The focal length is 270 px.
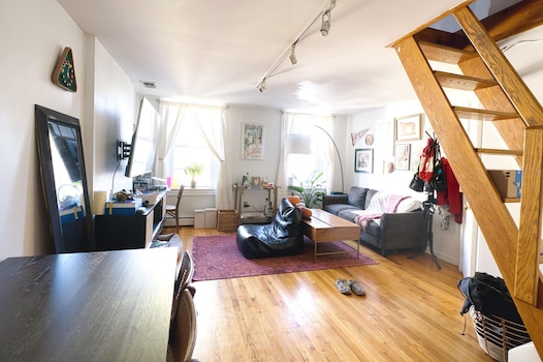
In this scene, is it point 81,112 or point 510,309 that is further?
point 81,112

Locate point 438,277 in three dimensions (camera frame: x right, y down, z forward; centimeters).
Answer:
(205, 117, 323)

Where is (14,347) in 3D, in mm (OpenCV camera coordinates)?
(-723, 466, 815)

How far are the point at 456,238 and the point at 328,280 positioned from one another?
1.96 m

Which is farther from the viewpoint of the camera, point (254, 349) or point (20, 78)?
point (254, 349)

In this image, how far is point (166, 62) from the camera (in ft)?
10.1

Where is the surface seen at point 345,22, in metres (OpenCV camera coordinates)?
(0.57, -1.21, 1.93)

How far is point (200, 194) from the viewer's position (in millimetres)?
5561

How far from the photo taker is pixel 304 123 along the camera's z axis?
6022 millimetres

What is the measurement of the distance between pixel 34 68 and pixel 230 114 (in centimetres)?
404

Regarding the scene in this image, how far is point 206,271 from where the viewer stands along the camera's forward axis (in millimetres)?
3294

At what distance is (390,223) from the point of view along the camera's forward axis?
12.5 feet

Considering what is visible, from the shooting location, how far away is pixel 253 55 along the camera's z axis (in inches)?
106

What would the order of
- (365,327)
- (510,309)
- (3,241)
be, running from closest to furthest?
(3,241), (510,309), (365,327)

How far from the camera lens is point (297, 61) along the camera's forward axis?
2.82 m

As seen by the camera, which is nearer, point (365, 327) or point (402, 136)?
point (365, 327)

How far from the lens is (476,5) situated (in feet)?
6.21

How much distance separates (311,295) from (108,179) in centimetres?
256

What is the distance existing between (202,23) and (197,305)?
97.4 inches

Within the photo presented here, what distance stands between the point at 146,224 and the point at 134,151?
2.74 feet

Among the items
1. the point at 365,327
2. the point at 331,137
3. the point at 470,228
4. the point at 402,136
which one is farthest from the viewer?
the point at 331,137

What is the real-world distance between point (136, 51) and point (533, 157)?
327 centimetres

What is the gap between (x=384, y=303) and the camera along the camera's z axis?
8.64 feet
